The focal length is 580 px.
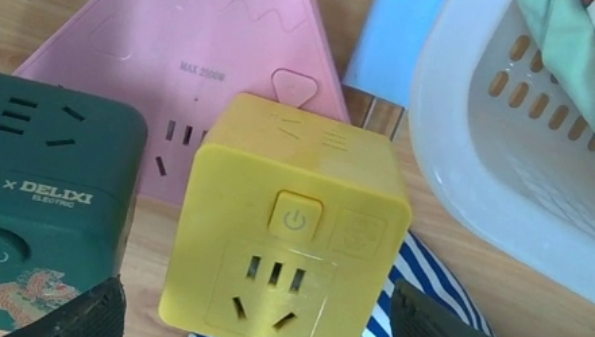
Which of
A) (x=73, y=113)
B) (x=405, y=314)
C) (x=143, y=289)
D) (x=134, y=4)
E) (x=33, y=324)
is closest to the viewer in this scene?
(x=33, y=324)

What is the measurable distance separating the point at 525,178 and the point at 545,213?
34 millimetres

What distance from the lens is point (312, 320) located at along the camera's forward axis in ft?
0.539

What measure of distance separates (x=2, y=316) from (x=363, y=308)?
0.347 ft

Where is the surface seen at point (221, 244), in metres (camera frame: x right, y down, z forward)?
(-0.021, 0.021, 0.158)

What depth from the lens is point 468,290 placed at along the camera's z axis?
25.6cm

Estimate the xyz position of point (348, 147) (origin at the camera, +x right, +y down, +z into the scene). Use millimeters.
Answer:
(16, -6, 180)

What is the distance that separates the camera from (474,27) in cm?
14.2

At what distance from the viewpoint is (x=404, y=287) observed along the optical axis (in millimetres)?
138

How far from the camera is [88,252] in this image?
149mm

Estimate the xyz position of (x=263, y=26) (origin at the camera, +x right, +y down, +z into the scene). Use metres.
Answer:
(-0.012, -0.048, 0.200)

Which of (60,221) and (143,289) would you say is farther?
(143,289)

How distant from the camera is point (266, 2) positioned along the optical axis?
197 millimetres

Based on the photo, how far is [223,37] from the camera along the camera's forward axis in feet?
0.658

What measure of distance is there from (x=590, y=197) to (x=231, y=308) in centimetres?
14.1

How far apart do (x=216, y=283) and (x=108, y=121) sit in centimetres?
5.9

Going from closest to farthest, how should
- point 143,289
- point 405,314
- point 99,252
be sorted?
point 405,314 → point 99,252 → point 143,289

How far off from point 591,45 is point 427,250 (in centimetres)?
10.0

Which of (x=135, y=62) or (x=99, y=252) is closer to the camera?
(x=99, y=252)

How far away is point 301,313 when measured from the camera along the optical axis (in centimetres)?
16.4

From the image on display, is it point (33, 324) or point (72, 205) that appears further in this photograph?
point (72, 205)

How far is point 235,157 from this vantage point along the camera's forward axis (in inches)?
5.95

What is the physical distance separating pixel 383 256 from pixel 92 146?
8.7cm
